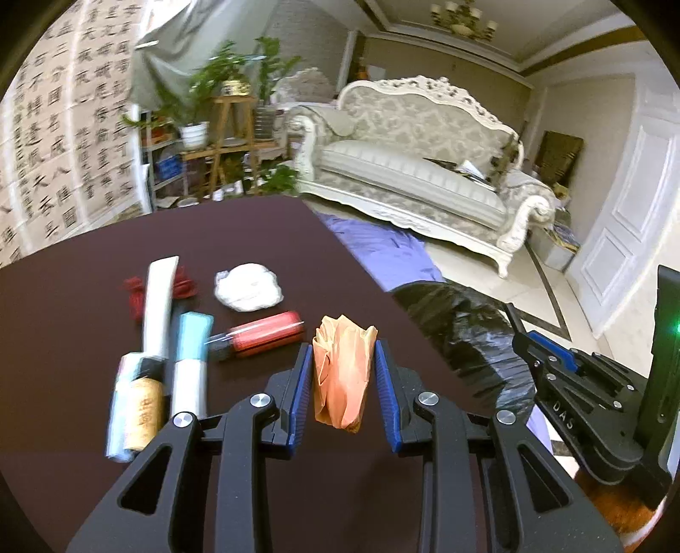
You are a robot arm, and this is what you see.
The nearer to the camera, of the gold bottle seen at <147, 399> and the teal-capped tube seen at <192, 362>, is the gold bottle.
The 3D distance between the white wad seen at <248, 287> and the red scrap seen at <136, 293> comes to 10.1 centimetres.
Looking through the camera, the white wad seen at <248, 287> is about 19.8 centimetres away.
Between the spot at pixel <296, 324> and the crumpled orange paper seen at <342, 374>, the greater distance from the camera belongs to the spot at pixel <296, 324>.
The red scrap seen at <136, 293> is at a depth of 16.5 centimetres.
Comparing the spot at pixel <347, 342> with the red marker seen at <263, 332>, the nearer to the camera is the spot at pixel <347, 342>.
